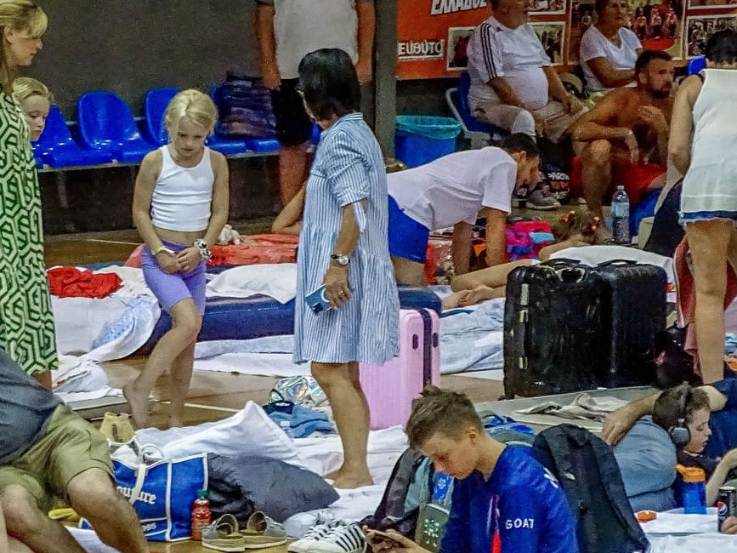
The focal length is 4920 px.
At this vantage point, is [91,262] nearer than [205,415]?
No

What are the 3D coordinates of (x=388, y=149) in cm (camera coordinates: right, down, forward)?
(14, -89, 3453)

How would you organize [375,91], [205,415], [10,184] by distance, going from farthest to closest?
1. [375,91]
2. [205,415]
3. [10,184]

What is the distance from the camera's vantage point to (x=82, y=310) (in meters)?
24.2

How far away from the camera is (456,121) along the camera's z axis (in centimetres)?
3510

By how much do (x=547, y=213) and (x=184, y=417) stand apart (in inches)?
490

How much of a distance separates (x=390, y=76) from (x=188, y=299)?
14.4 metres

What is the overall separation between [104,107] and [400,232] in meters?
6.89

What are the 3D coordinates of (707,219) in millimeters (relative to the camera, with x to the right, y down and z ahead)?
(1478, -246, 21475)

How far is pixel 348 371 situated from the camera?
1855 centimetres

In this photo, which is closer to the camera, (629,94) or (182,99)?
(182,99)

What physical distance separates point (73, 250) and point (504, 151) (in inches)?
149

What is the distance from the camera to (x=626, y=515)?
639 inches

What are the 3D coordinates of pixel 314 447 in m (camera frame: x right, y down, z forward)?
(-0.21, 0.67, 19.28)

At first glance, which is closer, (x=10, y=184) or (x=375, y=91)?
(x=10, y=184)

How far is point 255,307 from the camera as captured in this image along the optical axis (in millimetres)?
24801

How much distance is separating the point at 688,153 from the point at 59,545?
746cm

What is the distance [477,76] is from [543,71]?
0.47 meters

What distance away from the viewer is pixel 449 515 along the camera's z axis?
1406cm

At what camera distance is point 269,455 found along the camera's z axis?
60.8ft

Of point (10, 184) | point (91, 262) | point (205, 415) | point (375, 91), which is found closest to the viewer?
point (10, 184)

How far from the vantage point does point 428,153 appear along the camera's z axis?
34.4m

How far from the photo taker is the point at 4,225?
57.4 feet
